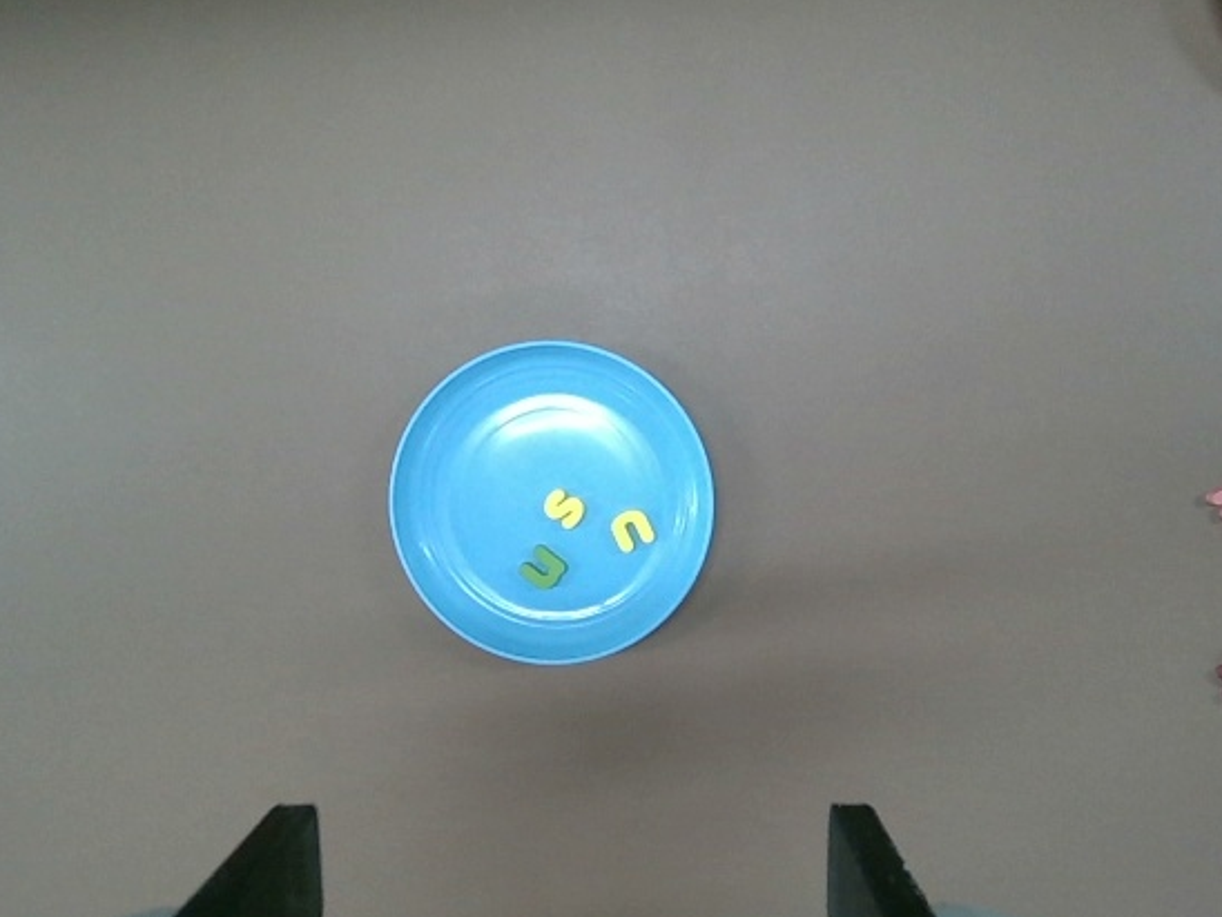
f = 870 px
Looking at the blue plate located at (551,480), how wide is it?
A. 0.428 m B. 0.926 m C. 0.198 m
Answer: C
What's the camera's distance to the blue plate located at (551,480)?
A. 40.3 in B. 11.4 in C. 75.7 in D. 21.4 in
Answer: D
